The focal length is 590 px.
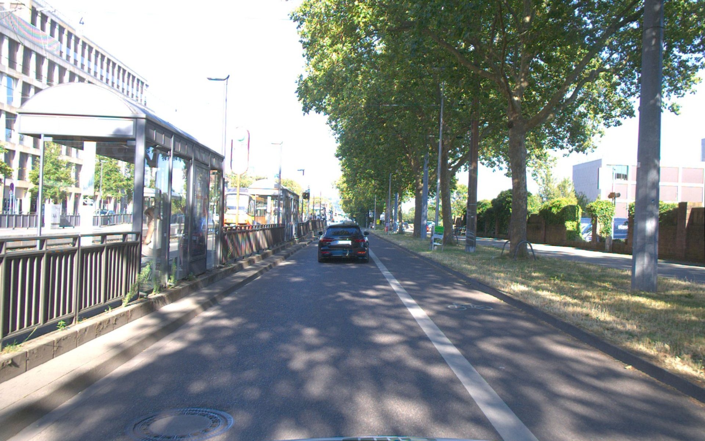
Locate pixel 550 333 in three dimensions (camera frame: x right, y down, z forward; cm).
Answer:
(265, 153, 815)

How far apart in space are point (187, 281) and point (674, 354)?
26.4ft

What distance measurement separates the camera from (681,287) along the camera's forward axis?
545 inches

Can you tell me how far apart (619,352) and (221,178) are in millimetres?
9818

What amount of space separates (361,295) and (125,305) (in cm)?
533

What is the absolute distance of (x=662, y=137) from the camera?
13.7 m

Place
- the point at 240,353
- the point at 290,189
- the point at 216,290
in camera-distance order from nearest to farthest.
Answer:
the point at 240,353, the point at 216,290, the point at 290,189

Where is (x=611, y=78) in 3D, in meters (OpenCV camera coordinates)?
(12.02, -6.23, 28.09)

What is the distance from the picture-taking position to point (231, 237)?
15.3 meters

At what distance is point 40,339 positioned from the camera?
5669 millimetres

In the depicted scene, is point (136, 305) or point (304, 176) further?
point (304, 176)

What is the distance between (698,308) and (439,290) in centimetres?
498

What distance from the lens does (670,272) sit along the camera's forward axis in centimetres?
1898

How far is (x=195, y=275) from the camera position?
448 inches

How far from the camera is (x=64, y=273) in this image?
620 cm

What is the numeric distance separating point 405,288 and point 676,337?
21.8ft

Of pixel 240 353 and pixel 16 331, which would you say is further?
pixel 240 353

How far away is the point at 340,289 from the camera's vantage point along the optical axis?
13.2 m

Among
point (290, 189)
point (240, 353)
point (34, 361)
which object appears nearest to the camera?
point (34, 361)

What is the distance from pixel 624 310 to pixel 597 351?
2846 mm

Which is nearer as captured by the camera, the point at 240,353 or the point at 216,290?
the point at 240,353

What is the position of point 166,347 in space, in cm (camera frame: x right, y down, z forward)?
(-229, 148, 707)

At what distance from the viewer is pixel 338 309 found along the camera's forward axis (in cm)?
1010
